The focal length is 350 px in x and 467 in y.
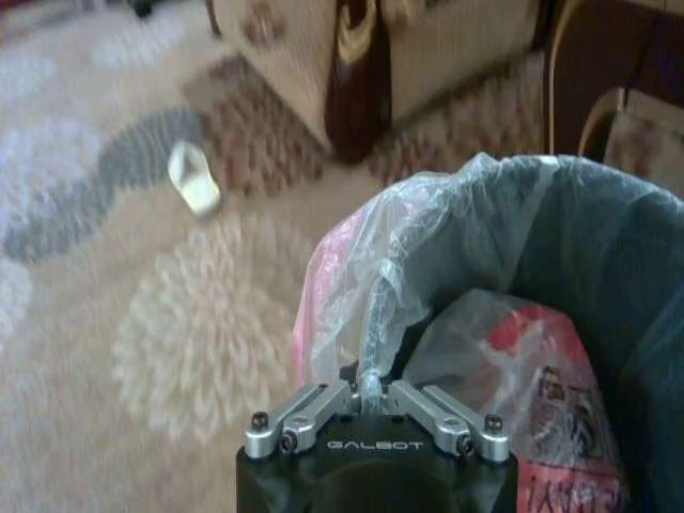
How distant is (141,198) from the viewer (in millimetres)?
910

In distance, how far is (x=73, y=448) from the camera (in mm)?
573

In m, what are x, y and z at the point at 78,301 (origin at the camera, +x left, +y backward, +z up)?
(0.570, -0.742, -0.068)

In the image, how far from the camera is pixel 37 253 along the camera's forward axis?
82.8cm

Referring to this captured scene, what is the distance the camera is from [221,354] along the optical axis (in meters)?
0.639

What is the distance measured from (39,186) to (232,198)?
57.9 centimetres

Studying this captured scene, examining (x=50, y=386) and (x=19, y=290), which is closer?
(x=50, y=386)

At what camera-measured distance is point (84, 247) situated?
829mm

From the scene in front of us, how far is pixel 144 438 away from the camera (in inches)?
22.51

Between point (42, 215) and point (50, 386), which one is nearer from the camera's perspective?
point (50, 386)

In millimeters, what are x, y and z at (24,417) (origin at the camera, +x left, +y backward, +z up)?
(565, -612, -209)

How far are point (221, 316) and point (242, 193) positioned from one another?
0.279 m

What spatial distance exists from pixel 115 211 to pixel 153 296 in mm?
290

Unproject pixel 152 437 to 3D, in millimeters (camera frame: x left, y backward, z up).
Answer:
(317, -572, -221)

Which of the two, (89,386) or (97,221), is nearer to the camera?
(89,386)

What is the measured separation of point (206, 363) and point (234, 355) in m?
0.051

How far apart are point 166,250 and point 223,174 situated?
215mm

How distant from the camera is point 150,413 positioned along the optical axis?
595mm

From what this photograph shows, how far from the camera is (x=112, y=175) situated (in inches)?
38.12

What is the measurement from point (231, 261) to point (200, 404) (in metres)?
0.249

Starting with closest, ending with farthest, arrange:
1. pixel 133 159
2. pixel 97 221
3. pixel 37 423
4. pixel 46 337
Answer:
pixel 37 423 < pixel 46 337 < pixel 97 221 < pixel 133 159

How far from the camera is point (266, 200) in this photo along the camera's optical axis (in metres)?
0.850

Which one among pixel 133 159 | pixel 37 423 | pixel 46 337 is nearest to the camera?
pixel 37 423
